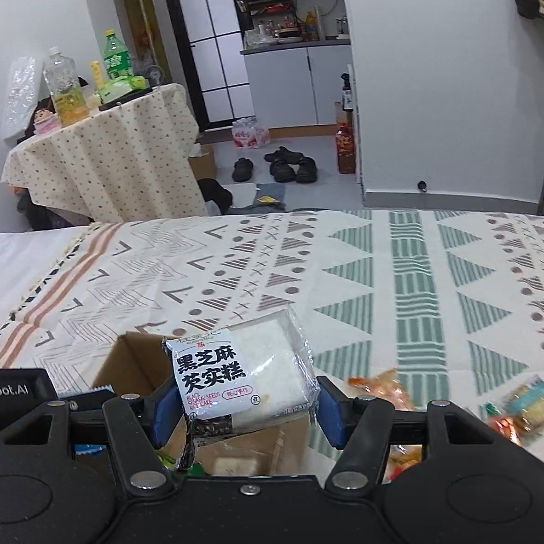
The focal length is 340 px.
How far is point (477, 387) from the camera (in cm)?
26.8
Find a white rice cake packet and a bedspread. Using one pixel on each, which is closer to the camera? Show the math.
White rice cake packet: at (241, 377), depth ≈ 11.8 cm
Bedspread: at (425, 279), depth ≈ 39.9 cm
Comparison: 11.8 < 39.9
Closer: white rice cake packet
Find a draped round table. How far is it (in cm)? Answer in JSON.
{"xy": [101, 151], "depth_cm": 72.4}
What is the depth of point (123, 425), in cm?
7.6
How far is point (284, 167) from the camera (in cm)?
176.5
